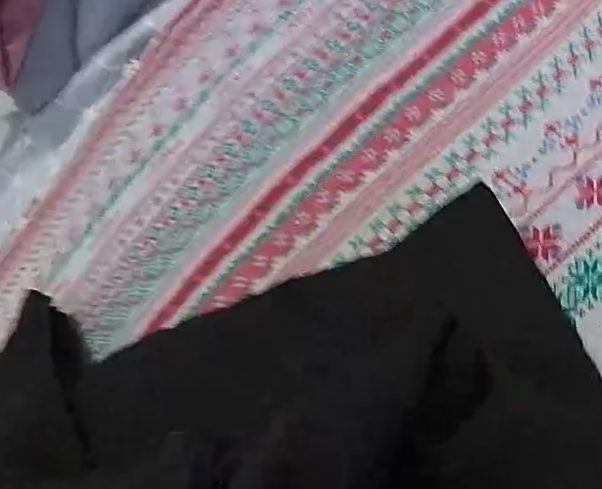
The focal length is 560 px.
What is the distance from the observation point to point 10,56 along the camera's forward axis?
1.807 ft

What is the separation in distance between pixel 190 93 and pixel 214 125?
0.238ft

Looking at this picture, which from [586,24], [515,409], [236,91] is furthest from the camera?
[236,91]

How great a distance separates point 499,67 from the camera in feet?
0.775

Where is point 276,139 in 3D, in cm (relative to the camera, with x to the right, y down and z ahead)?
(-1.4, -5.9, 31.3)

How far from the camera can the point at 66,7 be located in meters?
0.551

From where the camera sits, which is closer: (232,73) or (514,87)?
(514,87)

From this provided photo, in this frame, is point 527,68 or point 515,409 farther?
point 527,68

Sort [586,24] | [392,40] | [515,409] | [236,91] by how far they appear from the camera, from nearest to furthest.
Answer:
[515,409] → [586,24] → [392,40] → [236,91]

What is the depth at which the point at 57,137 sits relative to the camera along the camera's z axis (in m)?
0.598

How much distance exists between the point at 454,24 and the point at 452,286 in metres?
0.155

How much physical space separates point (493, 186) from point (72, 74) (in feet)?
1.755

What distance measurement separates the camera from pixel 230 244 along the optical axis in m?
0.292

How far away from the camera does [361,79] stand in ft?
0.962

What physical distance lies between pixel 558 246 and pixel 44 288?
39.0 cm

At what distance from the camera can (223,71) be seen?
407mm

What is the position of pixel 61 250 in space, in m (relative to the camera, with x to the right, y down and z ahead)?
(-0.198, 0.003, 0.436)

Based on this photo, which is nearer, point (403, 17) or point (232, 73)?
point (403, 17)

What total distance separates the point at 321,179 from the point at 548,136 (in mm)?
113

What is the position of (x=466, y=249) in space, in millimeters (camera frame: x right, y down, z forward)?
(59, 1, 194)

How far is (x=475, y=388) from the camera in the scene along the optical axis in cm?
15.2

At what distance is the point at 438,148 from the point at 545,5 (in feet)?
0.317

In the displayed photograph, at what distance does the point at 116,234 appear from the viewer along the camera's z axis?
0.386m
